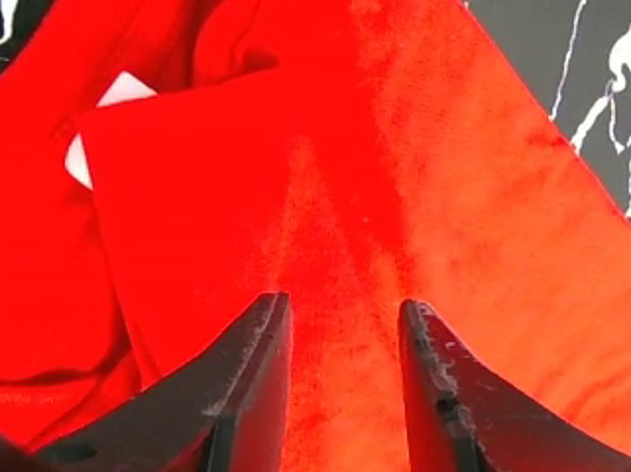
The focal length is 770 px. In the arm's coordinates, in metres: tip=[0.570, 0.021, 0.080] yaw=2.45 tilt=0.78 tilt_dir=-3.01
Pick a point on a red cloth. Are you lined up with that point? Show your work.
Red cloth: pixel (341, 148)
Spot straight below the gripper: (213, 225)
Error right in the picture: about 0.037 m
Error up in the picture: about 0.016 m
Picture right, in the arm's axes = (cos(yaw), sin(yaw)) = (cos(2.45), sin(2.45)) = (-0.770, 0.638)
Picture up, in the arm's axes = (-sin(yaw), cos(yaw)) = (-0.638, -0.770)
Move = error right * picture right + error up * picture up = 0.037 * (-0.770, 0.638) + 0.016 * (-0.638, -0.770) = (-0.039, 0.011) m
Goal = tip + move = (0.570, 0.021) + (-0.039, 0.011) = (0.531, 0.032) m
Distance to move = sqrt((-0.039)^2 + 0.011^2) = 0.041 m
Lined up (within 0.02 m)? 0.041 >= 0.02, so no
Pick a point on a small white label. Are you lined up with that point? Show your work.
Small white label: pixel (126, 89)
Spot straight below the gripper: (213, 225)
Error right in the picture: about -0.020 m
Error up in the picture: about 0.037 m
Picture right, in the arm's axes = (cos(yaw), sin(yaw)) = (cos(2.45), sin(2.45)) = (-0.770, 0.638)
Picture up, in the arm's axes = (-sin(yaw), cos(yaw)) = (-0.638, -0.770)
Move = error right * picture right + error up * picture up = -0.020 * (-0.770, 0.638) + 0.037 * (-0.638, -0.770) = (-0.008, -0.041) m
Goal = tip + move = (0.570, 0.021) + (-0.008, -0.041) = (0.562, -0.020) m
Distance to move = sqrt((-0.008)^2 + (-0.041)^2) = 0.042 m
Lined up (within 0.02 m)? 0.042 >= 0.02, so no
